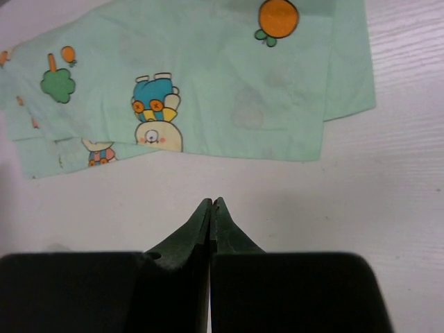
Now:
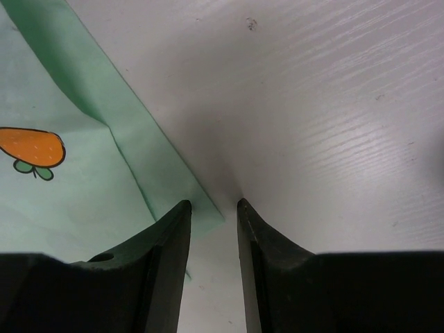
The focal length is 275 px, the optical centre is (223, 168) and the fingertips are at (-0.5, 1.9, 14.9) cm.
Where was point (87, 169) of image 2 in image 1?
[301, 44]
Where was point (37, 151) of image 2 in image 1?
[277, 25]
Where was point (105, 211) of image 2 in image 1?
[293, 78]
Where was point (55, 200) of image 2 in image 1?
[264, 63]
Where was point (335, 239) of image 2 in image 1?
out of view
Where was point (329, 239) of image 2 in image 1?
out of view
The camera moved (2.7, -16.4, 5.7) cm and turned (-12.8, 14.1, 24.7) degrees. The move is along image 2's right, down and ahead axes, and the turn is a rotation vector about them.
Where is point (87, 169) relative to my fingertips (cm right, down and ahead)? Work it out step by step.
Match in image 1: (301, 44)
Lens distortion: small
Without the rotation = (301, 44) rotated by (12.8, -14.1, -24.7) degrees = (159, -46)
Shift in y = -46 - 169 = -215 px
Pixels from centre = -46 - 168 = -214 px
Depth = (focal length * move down - pixels from centre * move ahead) / shift = (275 * (-16.4) - (-214) * 5.7) / (-215) = (-4510 - (-1219.8)) / (-215) = -3290.2 / (-215) = 15.3 cm
Right of the camera = (x - centre x) * depth / focal length = (87 - 223) * 15.3 / 275 = -7.6 cm
Down from the camera = (y - centre y) * depth / focal length = (169 - 168) * 15.3 / 275 = 0.1 cm
Offset = (right, down, depth) - fingertips = (-7.6, 0.1, 15.3) - (-0.5, 1.9, 14.9) = (-7.1, -1.8, 0.4) cm
Between the fingers? no
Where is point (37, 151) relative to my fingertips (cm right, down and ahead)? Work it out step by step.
Match in image 1: (277, 25)
Lens distortion: small
Without the rotation = (277, 25) rotated by (12.8, -14.1, -24.7) degrees = (123, -62)
Shift in y = -62 - 151 = -213 px
Pixels from centre = -62 - 168 = -230 px
Depth = (focal length * move down - pixels from centre * move ahead) / shift = (275 * (-16.4) - (-230) * 5.7) / (-213) = (-4510 - (-1311)) / (-213) = -3199 / (-213) = 15.0 cm
Right of the camera ≈ -10.3 cm
Down from the camera ≈ -0.9 cm
Offset = (right, down, depth) - fingertips = (-10.3, -0.9, 15.0) - (-0.5, 1.9, 14.9) = (-9.8, -2.8, 0.1) cm
Between the fingers? no
